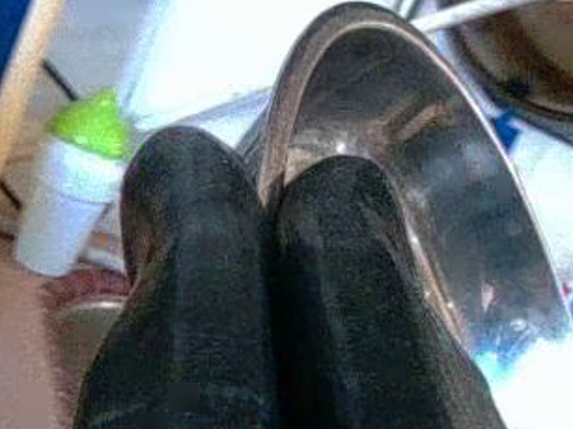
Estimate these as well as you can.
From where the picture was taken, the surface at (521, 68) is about 24.2 inches away.
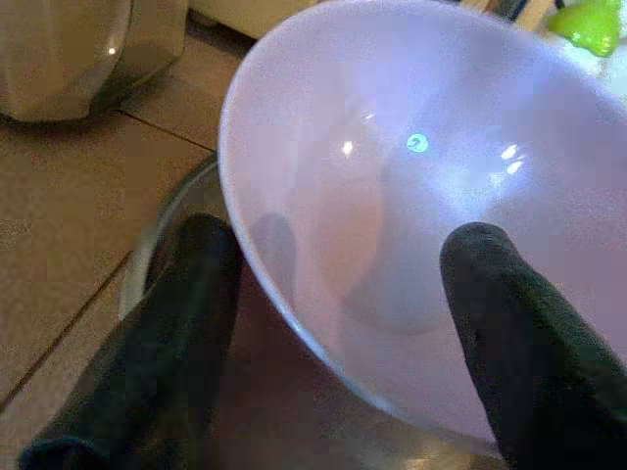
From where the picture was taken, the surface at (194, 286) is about 2.8 inches away.
